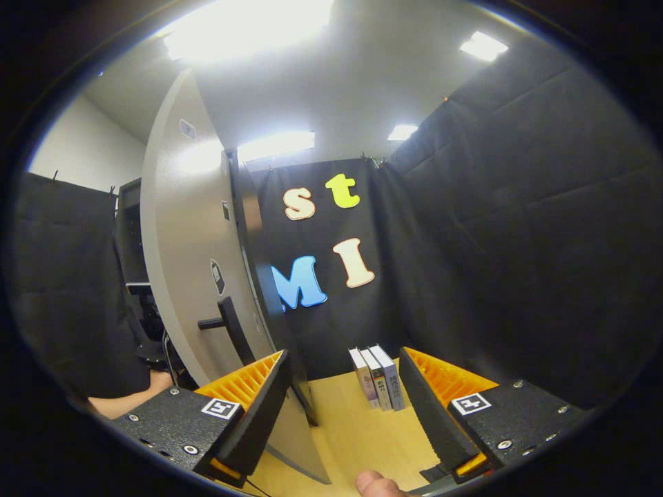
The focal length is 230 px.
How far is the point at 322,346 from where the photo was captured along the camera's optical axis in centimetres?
97.6

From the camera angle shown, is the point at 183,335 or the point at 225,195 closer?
the point at 183,335

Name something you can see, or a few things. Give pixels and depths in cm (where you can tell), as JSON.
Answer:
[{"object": "pale cabinet door", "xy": [189, 277], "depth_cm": 19.1}, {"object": "wooden tabletop", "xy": [348, 435]}]

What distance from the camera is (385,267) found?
1.181m

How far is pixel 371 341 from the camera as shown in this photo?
1.026 m

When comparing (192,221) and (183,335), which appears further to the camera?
(192,221)

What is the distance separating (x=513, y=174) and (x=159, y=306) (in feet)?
2.917

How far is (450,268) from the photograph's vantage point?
2.886 ft

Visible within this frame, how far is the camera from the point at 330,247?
3.923 ft

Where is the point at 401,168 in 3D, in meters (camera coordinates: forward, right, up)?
(1.129, 0.391, 0.515)

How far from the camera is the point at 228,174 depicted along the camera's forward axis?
465 mm

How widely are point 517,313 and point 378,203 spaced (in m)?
1.024

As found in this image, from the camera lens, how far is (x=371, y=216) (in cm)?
130.5

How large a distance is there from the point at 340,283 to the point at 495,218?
805 mm

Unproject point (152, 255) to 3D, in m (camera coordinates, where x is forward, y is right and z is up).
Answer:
(0.137, -0.149, -0.005)

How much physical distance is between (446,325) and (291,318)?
2.425 feet

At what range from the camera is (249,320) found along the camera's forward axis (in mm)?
375

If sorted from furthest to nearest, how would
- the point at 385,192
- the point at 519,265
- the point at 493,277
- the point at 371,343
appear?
the point at 385,192, the point at 371,343, the point at 493,277, the point at 519,265
